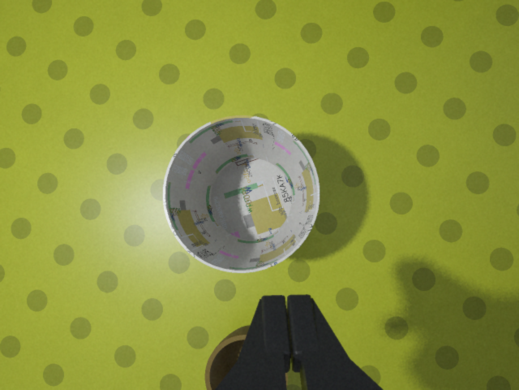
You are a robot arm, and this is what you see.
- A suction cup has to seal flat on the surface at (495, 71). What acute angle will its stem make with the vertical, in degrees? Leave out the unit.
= 0
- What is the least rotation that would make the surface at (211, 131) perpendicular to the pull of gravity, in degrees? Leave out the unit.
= 89
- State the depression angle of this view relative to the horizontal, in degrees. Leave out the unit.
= 86
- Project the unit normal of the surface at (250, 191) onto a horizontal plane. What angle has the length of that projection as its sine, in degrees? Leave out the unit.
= 0
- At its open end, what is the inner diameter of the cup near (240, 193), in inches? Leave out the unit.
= 3.6
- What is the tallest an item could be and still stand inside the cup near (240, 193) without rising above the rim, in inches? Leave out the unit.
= 3.3
